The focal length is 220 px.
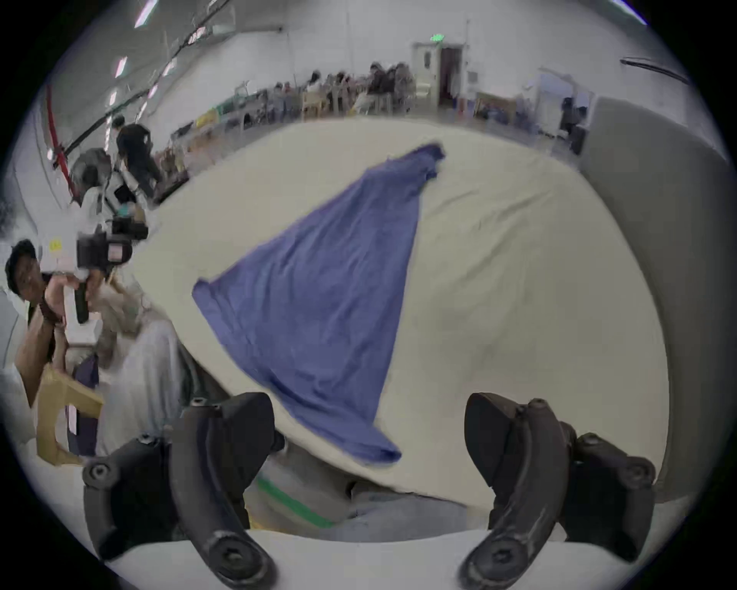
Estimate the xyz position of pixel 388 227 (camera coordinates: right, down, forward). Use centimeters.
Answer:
(3.7, -12.9, 39.9)

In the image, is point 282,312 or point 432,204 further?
point 432,204

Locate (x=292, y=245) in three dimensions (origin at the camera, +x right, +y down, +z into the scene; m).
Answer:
(-0.147, -0.097, 0.399)

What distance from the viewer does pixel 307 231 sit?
0.422 metres

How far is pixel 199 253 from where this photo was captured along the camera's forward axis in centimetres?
43.5

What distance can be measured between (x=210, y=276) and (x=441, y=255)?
457 millimetres

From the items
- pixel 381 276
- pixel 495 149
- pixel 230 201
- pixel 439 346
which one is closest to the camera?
pixel 439 346

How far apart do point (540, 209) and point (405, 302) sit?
1.709ft

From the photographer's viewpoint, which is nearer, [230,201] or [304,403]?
[304,403]

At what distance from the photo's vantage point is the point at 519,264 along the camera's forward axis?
339 mm

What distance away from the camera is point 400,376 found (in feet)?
0.804

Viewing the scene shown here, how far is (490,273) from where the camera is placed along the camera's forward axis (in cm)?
33.1

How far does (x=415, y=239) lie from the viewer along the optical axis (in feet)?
1.277

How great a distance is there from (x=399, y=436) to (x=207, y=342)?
320 mm

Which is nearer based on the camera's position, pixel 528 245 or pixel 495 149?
pixel 528 245

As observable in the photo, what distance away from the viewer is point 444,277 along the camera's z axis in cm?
33.3

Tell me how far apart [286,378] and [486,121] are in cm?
679.3

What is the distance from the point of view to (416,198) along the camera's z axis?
1.562 ft

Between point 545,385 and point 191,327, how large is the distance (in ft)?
1.864

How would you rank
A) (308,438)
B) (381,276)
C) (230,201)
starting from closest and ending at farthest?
(308,438)
(381,276)
(230,201)

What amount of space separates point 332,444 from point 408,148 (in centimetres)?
96.9

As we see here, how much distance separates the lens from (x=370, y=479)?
184mm

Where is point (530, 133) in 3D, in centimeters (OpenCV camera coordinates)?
(408.8, -407.4, 346.1)
